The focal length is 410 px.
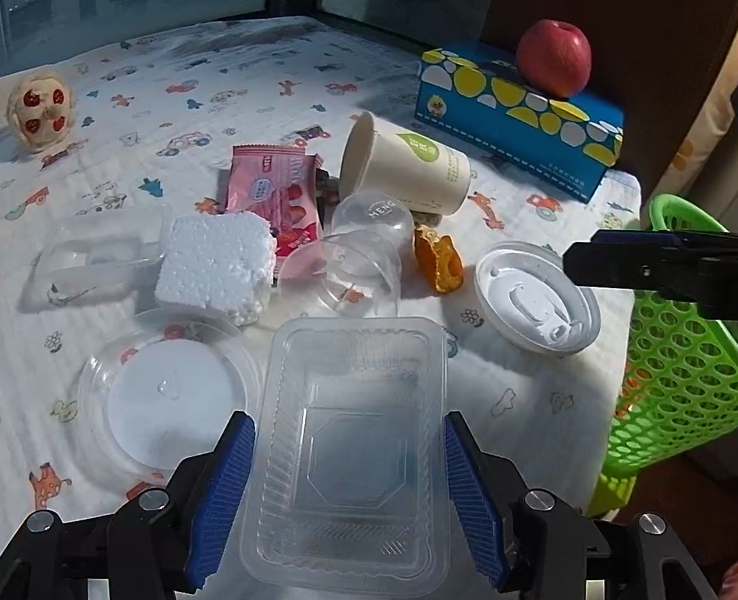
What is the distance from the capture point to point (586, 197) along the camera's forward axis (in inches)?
14.80

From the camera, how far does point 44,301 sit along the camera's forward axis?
0.659 ft

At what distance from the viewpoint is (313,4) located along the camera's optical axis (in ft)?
2.323

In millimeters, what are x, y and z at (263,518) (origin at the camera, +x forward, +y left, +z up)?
(116, 34, -71)

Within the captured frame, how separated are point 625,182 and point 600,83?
133 millimetres

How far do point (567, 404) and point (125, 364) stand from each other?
0.840 ft

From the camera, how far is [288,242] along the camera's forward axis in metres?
0.248

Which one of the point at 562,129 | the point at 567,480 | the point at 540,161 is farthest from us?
the point at 540,161

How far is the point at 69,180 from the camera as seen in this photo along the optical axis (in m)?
0.276

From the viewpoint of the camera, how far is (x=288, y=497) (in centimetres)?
12.4

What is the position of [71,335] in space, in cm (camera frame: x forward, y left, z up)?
(19.2, 17.5, -1.9)

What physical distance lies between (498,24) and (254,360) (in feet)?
1.723

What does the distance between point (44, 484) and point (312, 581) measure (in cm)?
14.7

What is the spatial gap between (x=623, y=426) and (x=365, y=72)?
552 millimetres

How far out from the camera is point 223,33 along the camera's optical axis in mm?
560

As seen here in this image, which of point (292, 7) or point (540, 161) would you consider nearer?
point (540, 161)

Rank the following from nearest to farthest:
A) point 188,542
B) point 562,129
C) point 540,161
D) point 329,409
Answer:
1. point 188,542
2. point 329,409
3. point 562,129
4. point 540,161

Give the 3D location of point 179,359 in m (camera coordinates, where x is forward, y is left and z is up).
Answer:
(0.199, 0.101, -0.031)

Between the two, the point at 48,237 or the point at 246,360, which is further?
the point at 48,237

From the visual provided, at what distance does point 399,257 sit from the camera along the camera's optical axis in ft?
0.839

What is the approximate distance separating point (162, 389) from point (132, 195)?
17.8 centimetres

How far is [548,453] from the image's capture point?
0.197m

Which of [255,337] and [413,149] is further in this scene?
[413,149]
